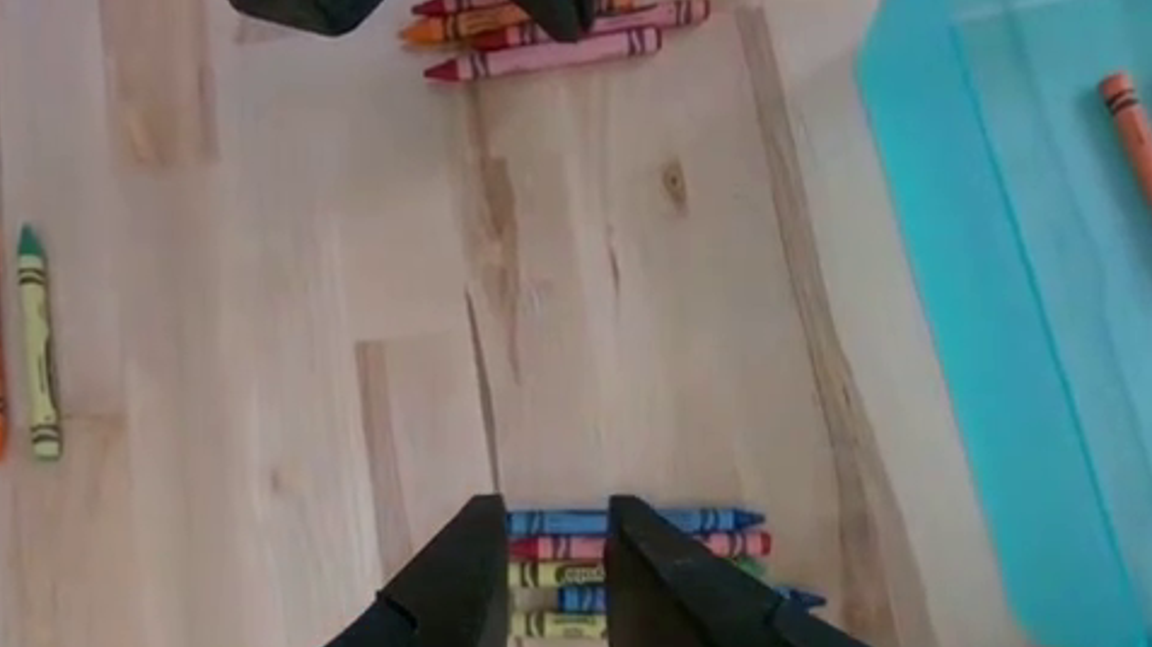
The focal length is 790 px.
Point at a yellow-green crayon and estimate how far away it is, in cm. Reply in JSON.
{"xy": [30, 252], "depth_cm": 29.7}
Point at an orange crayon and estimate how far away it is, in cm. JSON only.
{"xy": [1136, 133], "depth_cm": 28.5}
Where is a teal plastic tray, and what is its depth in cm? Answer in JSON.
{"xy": [1109, 380], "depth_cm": 28.0}
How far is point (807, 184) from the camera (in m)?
0.295
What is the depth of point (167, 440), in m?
0.288
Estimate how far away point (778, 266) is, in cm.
29.1
